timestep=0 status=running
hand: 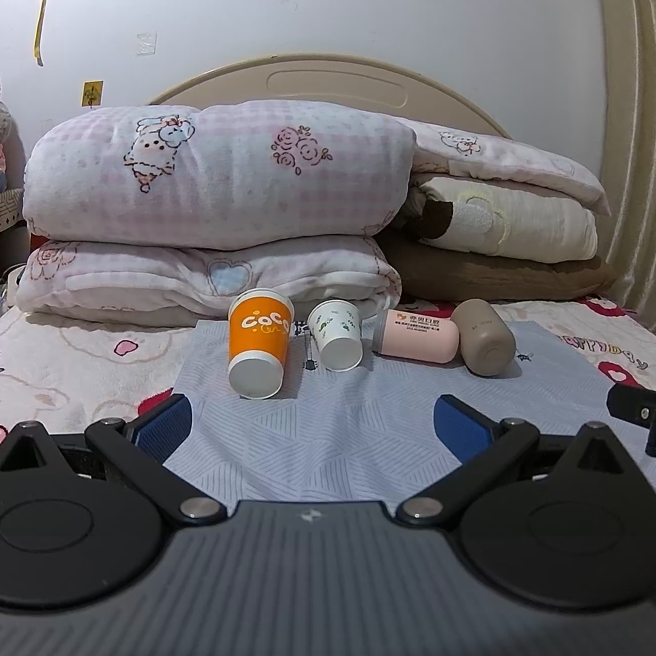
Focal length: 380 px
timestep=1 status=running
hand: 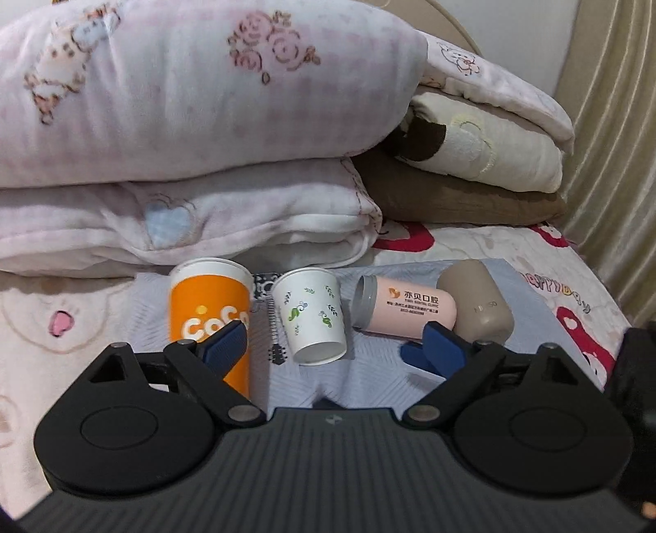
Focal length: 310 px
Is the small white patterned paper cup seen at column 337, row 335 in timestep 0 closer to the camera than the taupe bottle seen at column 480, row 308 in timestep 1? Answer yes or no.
No

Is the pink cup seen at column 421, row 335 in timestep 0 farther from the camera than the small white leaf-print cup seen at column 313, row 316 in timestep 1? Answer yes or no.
Yes

